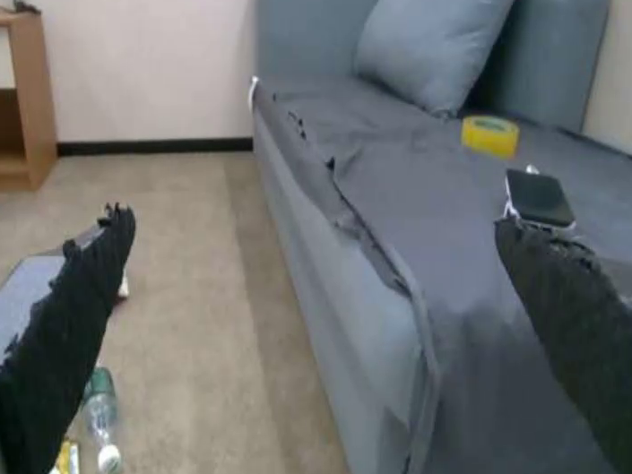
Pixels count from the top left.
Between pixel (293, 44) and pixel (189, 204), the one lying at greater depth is pixel (293, 44).
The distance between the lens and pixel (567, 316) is 10.0 cm.
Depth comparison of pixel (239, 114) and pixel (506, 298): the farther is pixel (239, 114).
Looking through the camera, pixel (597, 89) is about 117.4 cm away.
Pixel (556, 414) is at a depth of 56.2 cm.
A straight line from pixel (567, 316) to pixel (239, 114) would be 187.2 cm long.
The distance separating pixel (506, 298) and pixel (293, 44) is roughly 134.9 cm.
